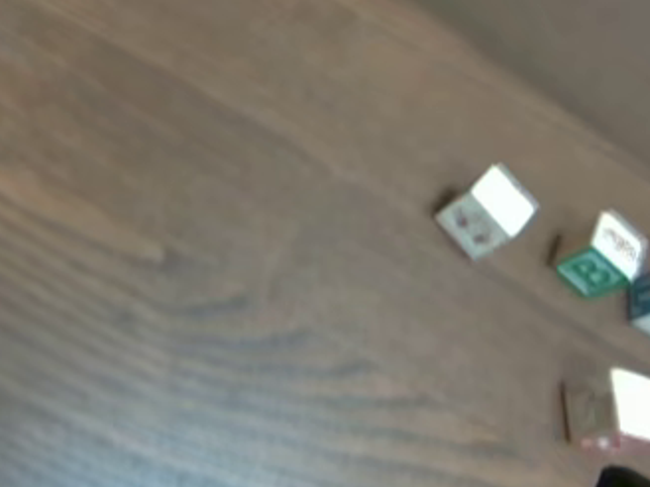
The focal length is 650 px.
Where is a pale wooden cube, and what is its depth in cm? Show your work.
Location: (484, 220)
Edges: (455, 243), (520, 187)
Apparent span = sqrt((520 - 455)^2 + (243 - 187)^2) = 86 px
True span: about 4.2 cm
Distance = focal length * true span / apparent span = 650 * 4.2 / 86 = 31.7 cm
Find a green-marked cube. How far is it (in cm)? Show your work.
Location: (599, 256)
Edges: (572, 287), (631, 228)
Apparent span = sqrt((631 - 572)^2 + (287 - 228)^2) = 83 px
True span: about 4.5 cm
Distance = focal length * true span / apparent span = 650 * 4.5 / 83 = 35.2 cm
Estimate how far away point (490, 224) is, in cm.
31.8
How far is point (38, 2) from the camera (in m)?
0.301
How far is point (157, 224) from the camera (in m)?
0.275
